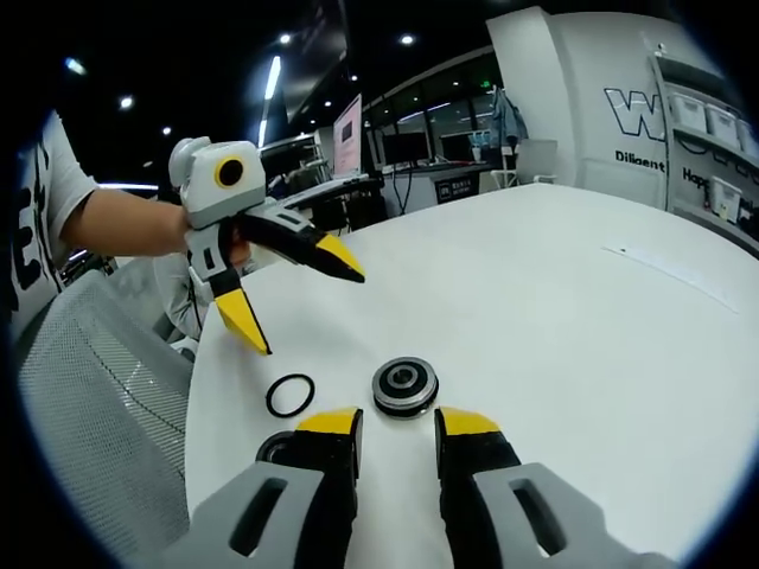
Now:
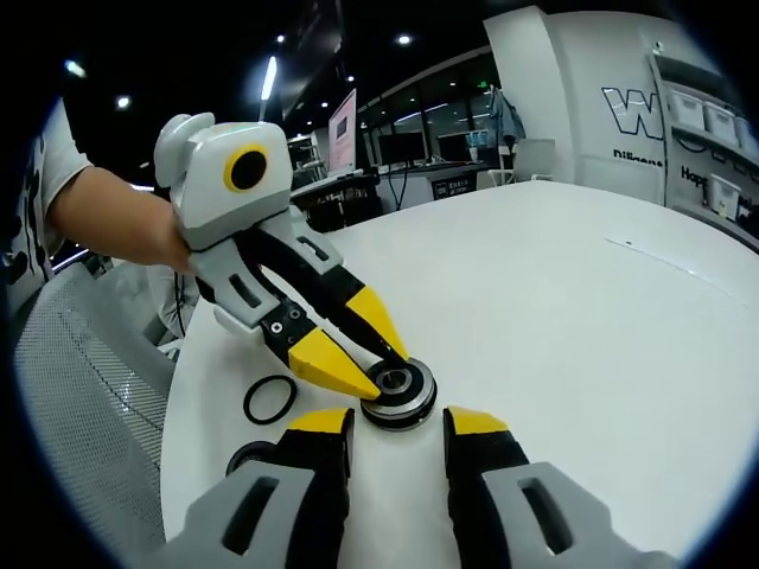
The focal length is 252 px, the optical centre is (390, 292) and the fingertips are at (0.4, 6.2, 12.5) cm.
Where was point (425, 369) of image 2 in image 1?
[428, 367]
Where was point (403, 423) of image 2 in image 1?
[410, 413]
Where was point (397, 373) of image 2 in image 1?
[405, 371]
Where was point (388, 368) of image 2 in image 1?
[397, 365]
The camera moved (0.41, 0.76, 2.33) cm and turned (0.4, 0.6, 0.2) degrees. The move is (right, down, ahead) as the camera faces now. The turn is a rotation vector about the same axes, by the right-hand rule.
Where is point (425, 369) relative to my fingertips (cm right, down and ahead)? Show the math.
In image 1: (428, 367)
Lens distortion: small
With the camera's turn undone = (428, 367) rotated by (-0.4, -0.6, -0.2) degrees = (426, 369)
Parallax in x = 426 - 425 = 1 px, too small to triangulate
Depth ~ 13.2 cm
Right of the camera ~ 1.9 cm
Down from the camera ~ 4.2 cm
From the fingertips = (right, down, depth) - fingertips = (1.9, 4.2, 13.2) - (0.4, 6.2, 12.5) = (1.5, -2.0, 0.7) cm
Between the fingers? no
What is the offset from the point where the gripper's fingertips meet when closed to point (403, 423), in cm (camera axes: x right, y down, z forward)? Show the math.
In image 1: (410, 413)
Lens distortion: small
With the camera's turn undone = (410, 413) rotated by (-0.4, -0.6, -0.2) degrees = (408, 415)
Parallax in y = 415 - 423 = -8 px, too small to triangulate
Depth ~ 11.5 cm
Right of the camera ~ 0.7 cm
Down from the camera ~ 6.7 cm
From the fingertips = (right, down, depth) - fingertips = (0.7, 6.7, 11.5) - (0.4, 6.2, 12.5) = (0.3, 0.5, -1.0) cm
Between the fingers? yes
